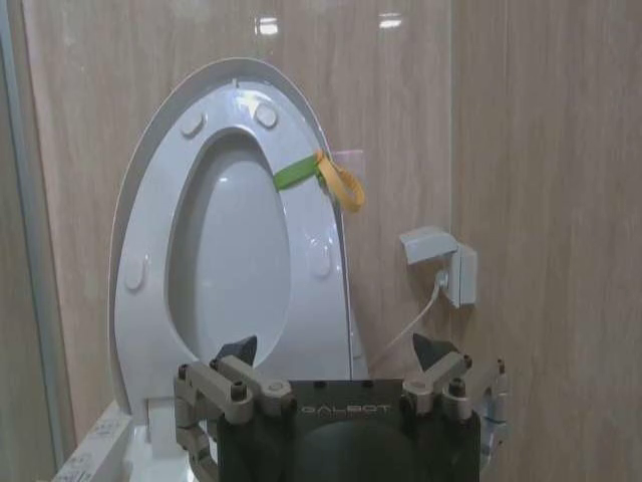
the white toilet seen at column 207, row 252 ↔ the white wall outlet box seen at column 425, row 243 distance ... 45.8 cm
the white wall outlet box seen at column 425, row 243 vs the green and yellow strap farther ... the white wall outlet box
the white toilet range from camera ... 59.0 cm
